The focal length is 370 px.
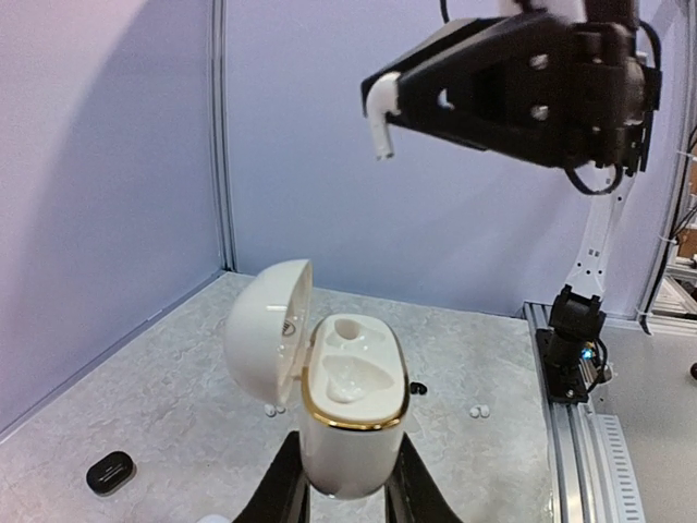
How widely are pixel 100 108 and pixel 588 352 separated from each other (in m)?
0.929

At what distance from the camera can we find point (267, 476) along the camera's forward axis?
0.071 m

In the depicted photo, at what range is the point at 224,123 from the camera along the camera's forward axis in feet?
2.697

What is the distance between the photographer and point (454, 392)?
508mm

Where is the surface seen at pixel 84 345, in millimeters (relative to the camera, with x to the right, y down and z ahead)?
(-462, 159, 533)

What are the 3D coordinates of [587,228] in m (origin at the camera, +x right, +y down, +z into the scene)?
(0.347, -0.040, 0.452)

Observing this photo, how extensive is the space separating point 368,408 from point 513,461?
1.446 ft

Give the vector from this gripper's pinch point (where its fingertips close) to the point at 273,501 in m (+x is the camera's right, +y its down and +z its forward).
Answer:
(-0.014, -0.004, -0.031)

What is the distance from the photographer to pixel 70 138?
461mm

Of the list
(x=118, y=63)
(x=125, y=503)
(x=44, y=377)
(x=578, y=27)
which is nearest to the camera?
(x=578, y=27)

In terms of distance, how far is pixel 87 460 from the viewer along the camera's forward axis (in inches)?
13.65

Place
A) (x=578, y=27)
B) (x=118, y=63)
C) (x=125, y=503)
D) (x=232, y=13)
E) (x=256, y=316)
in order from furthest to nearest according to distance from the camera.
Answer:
(x=232, y=13) > (x=118, y=63) > (x=125, y=503) > (x=578, y=27) > (x=256, y=316)

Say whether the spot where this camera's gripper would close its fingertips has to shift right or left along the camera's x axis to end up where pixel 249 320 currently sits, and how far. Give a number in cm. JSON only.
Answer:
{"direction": "left", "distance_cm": 2.2}

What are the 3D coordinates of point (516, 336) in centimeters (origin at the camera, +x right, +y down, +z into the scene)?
(32.4, 15.1, 63.8)

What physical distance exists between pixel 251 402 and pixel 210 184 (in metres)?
0.562

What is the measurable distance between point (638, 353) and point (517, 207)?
1.277 ft

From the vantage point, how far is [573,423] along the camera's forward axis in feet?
1.395

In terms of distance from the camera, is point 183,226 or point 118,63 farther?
point 183,226

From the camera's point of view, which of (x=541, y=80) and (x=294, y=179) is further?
(x=294, y=179)

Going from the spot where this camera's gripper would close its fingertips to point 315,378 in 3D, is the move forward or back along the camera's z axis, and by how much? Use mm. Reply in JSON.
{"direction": "back", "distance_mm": 21}

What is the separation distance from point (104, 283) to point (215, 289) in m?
0.268

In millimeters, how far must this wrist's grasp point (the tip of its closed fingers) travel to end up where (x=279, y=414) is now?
419

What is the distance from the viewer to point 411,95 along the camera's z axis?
109 mm

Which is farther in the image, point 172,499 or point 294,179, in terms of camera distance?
point 294,179

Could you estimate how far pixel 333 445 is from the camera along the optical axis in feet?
0.206

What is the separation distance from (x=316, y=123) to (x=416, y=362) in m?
0.519

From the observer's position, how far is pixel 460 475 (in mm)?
370
